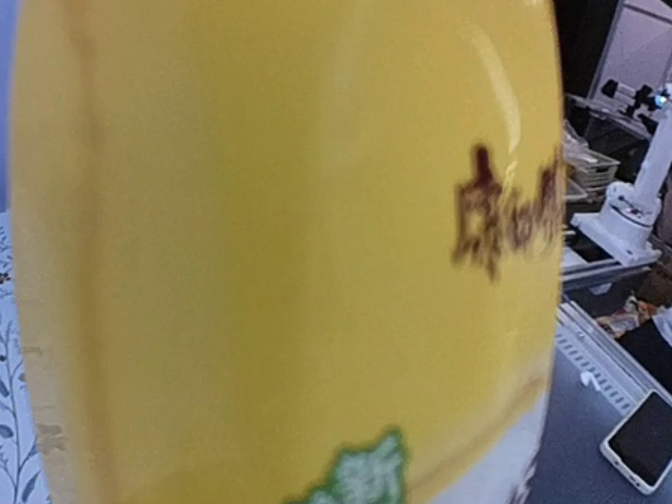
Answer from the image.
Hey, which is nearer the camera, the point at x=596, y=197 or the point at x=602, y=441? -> the point at x=602, y=441
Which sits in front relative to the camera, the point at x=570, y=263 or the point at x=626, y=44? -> the point at x=570, y=263
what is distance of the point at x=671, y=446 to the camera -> roughly 47.2 centimeters
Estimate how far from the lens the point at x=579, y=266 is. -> roughly 77.3 centimeters
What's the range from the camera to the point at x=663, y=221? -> roughly 83.8 centimeters
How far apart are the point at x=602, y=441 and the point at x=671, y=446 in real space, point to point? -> roughly 10.0 centimeters
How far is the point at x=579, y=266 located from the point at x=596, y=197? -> roughly 92.1 centimeters
